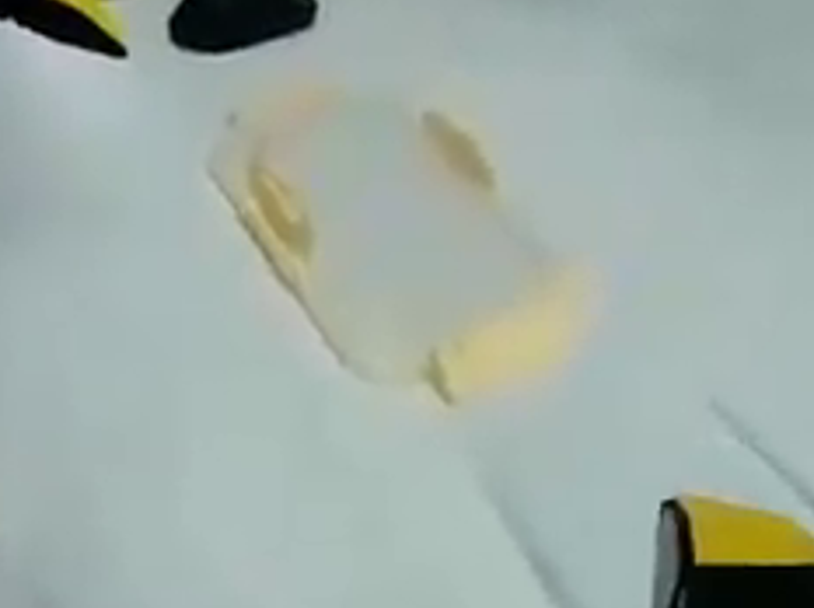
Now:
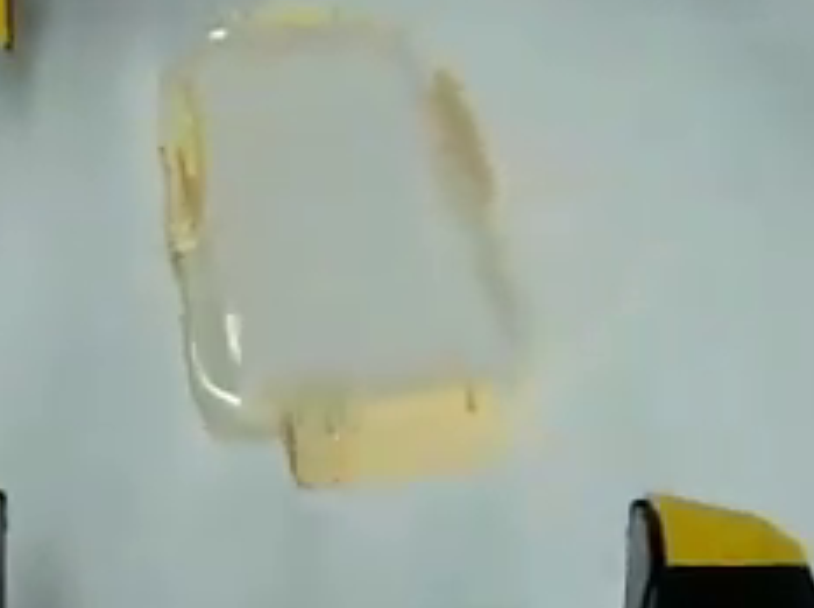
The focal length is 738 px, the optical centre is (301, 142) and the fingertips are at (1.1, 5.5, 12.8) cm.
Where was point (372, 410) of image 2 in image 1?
[479, 335]
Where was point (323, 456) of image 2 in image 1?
[457, 375]
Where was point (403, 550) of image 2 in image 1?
[537, 423]
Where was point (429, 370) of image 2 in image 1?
[505, 304]
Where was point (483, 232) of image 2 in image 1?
[498, 208]
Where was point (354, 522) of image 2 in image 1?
[493, 420]
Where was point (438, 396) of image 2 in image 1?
[522, 318]
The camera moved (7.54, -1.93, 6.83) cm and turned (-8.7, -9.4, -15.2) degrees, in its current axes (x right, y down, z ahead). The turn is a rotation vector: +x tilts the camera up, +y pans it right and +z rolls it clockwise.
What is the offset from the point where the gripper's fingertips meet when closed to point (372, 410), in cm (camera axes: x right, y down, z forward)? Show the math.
Match in image 1: (479, 335)
Lens distortion: small
Without the rotation = (479, 335) rotated by (8.7, 9.4, 15.2) degrees = (560, 283)
Parallax in x = 560 − 372 = 188 px
Pixels from centre = 560 − 301 = 259 px
Depth = (focal length × move right − pixels from centre × move ahead) / parallax = (738 × 7.54 − 259 × 6.83) / 188 = (5564.52 − 1768.97) / 188 = 3795.55 / 188 = 20.2 cm
Right of the camera ≈ 2.0 cm
Down from the camera ≈ 7.7 cm
From the fingertips = (right, down, depth) − fingertips = (2.0, 7.7, 20.2) − (1.1, 5.5, 12.8) = (0.9, 2.2, 7.4) cm
Between the fingers? no
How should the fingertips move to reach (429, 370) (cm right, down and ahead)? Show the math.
Match in image 1: (505, 304)
Lens distortion: small
Without the rotation = (505, 304) rotated by (8.7, 9.4, 15.2) degrees = (596, 261)
Parallax in x = 596 − 429 = 167 px
Pixels from centre = 596 − 301 = 295 px
Depth = (focal length × move right − pixels from centre × move ahead) / parallax = (738 × 7.54 − 295 × 6.83) / 167 = (5564.52 − 2014.85) / 167 = 3549.67 / 167 = 21.3 cm
Right of the camera ≈ 3.9 cm
Down from the camera ≈ 6.9 cm
From the fingertips = (right, down, depth) − fingertips = (3.9, 6.9, 21.3) − (1.1, 5.5, 12.8) = (2.8, 1.4, 8.5) cm
Between the fingers? no
